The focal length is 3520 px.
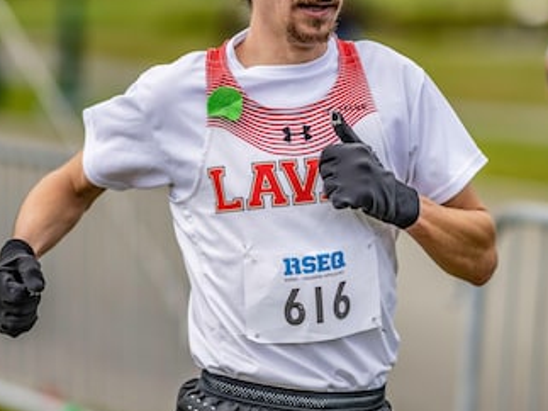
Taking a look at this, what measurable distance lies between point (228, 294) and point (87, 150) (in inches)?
16.7

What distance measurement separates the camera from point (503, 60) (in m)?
49.9

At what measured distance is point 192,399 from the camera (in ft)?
22.9

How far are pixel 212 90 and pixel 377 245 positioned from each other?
45cm

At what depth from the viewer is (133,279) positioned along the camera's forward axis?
44.9 feet

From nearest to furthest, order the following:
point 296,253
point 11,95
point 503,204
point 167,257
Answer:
1. point 296,253
2. point 167,257
3. point 503,204
4. point 11,95

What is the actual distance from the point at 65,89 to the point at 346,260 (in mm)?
32515

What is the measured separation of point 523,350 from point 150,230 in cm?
399

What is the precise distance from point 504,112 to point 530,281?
24.3m

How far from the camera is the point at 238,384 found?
6.84 m

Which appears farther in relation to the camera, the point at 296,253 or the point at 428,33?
the point at 428,33

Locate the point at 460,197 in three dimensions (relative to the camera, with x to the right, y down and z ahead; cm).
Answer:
(37, -1, 689)

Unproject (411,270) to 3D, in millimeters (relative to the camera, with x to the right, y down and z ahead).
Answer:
(828, 394, 21228)

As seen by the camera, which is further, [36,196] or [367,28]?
[367,28]

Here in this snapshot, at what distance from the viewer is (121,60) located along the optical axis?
5205 centimetres

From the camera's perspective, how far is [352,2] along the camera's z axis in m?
51.8

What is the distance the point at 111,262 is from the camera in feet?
46.5

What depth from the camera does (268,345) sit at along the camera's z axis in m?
6.75

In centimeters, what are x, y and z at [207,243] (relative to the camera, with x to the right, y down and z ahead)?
(-13, 7, 685)

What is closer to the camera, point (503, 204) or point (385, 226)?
point (385, 226)

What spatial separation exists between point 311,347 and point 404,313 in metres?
12.5

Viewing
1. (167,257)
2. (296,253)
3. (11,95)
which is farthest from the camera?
(11,95)

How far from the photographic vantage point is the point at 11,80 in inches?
1932
